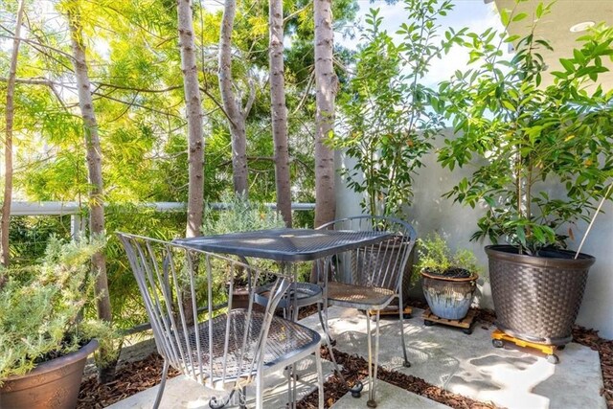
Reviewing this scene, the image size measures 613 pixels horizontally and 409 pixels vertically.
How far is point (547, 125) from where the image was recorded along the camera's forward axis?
209 cm

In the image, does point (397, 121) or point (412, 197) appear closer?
point (397, 121)

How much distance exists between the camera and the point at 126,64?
8.27ft

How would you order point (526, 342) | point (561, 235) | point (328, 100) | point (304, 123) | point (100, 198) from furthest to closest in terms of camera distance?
point (304, 123) > point (328, 100) > point (561, 235) > point (526, 342) > point (100, 198)

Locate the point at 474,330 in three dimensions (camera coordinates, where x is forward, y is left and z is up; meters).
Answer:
(2.87, -1.46, -1.10)

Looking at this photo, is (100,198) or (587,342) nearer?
(100,198)

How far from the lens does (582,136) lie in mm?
2152

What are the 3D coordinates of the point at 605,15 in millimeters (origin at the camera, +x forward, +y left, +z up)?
(3387, -3070, 1935)

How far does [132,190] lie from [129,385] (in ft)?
4.57

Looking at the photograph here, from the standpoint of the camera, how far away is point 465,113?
8.36 ft

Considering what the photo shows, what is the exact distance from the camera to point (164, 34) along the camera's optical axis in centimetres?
281

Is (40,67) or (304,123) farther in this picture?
(304,123)

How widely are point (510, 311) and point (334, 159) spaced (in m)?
2.51

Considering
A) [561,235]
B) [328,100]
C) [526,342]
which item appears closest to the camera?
[526,342]

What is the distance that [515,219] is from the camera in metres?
2.45

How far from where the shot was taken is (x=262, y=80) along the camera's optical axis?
16.7 feet

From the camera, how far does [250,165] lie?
4492 millimetres

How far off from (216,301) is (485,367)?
2.19m

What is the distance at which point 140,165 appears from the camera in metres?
2.78

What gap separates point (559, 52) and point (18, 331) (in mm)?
5751

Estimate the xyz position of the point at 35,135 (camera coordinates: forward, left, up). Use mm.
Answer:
(1849, 1515, 386)

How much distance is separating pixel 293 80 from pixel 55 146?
387cm

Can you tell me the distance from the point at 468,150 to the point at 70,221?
3141 millimetres
